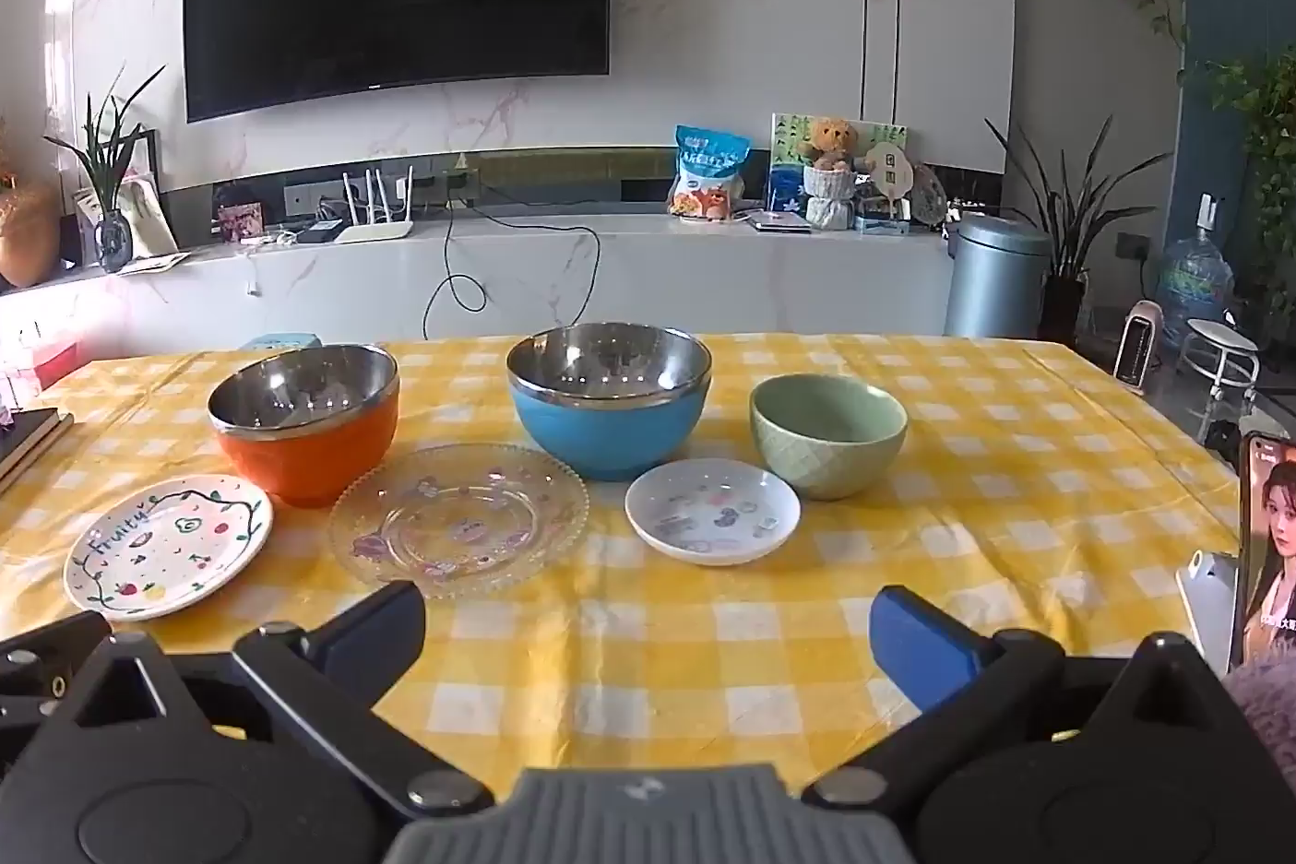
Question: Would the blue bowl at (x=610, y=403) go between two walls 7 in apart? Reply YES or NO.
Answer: YES

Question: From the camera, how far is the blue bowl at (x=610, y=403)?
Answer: Approx. 14.3 in

